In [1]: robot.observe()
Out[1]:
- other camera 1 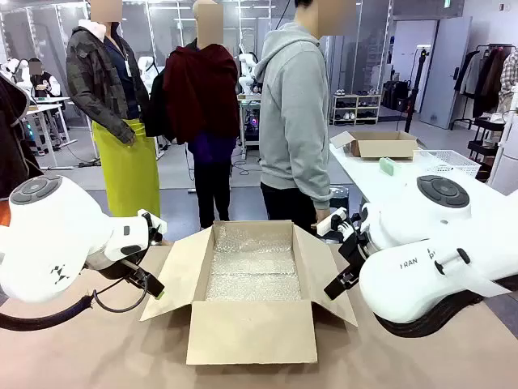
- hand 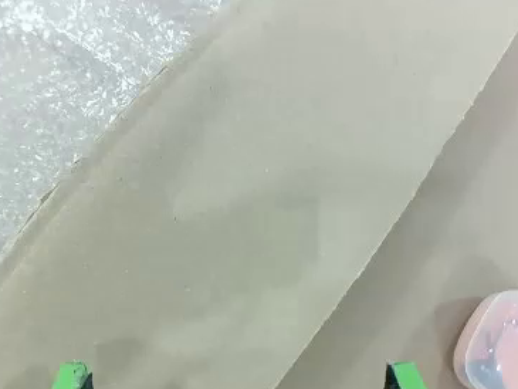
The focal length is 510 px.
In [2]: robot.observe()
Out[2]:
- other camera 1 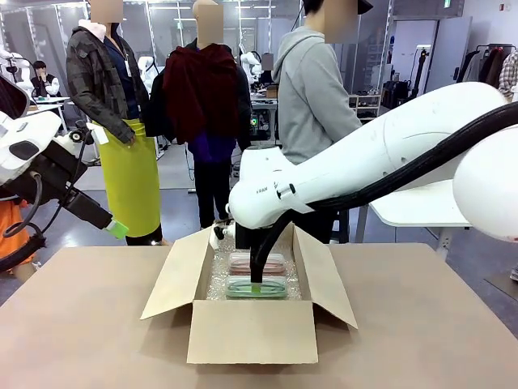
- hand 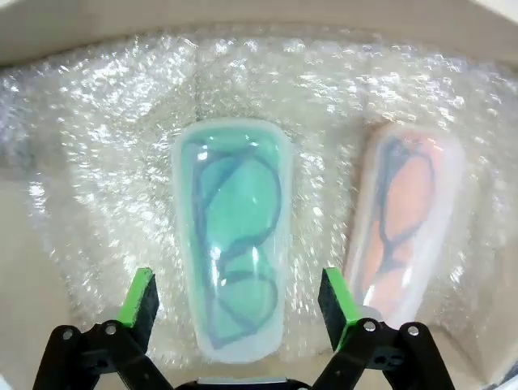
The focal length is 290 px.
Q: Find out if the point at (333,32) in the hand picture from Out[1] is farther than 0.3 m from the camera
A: Nope
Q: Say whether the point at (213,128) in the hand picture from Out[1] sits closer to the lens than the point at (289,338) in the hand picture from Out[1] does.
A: Yep
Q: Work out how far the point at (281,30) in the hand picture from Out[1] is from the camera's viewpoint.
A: I'd estimate 0.169 m.
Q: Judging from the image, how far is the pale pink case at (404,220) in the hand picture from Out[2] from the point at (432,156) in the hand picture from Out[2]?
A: Approximately 0.042 m.
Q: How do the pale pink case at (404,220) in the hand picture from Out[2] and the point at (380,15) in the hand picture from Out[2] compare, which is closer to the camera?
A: That would be the point at (380,15) in the hand picture from Out[2].
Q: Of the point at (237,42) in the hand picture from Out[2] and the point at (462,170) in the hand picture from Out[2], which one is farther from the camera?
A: The point at (462,170) in the hand picture from Out[2] is more distant.
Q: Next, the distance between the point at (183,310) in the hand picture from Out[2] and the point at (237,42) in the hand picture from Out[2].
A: Looks like 0.176 m.
